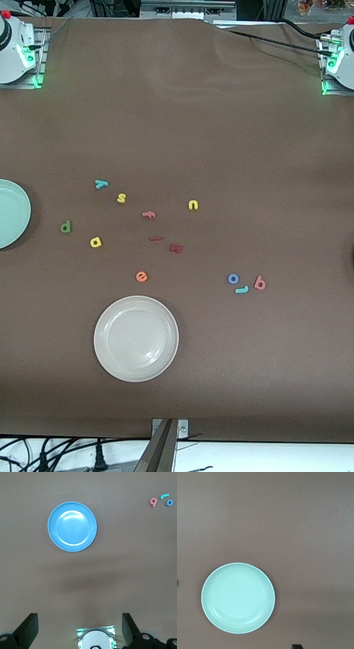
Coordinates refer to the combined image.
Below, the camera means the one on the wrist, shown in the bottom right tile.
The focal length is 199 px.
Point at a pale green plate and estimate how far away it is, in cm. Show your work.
Position in the image: (238, 598)
Endpoints: (201, 598), (275, 598)
Apparent span = 275 − 201 = 74 px
Actual span ≈ 20.1 cm
Depth = focal length × actual span / apparent span = 199 × 20.1 / 74 = 54.1 cm
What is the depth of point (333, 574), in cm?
53.9
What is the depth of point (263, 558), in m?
0.537
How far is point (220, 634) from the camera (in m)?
0.579
